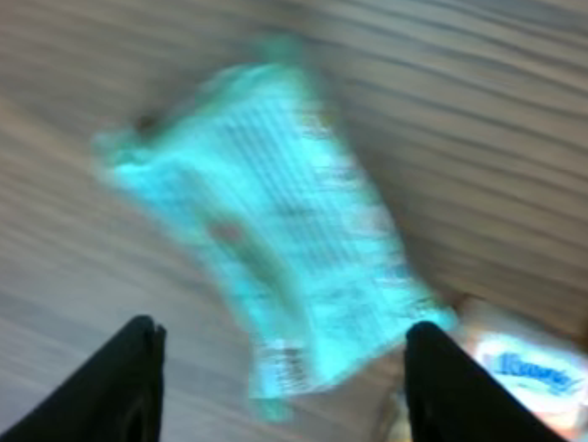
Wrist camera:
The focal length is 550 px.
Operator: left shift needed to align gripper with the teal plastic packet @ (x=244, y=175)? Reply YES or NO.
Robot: YES
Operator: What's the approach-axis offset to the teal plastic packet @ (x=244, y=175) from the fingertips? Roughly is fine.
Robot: 7 cm
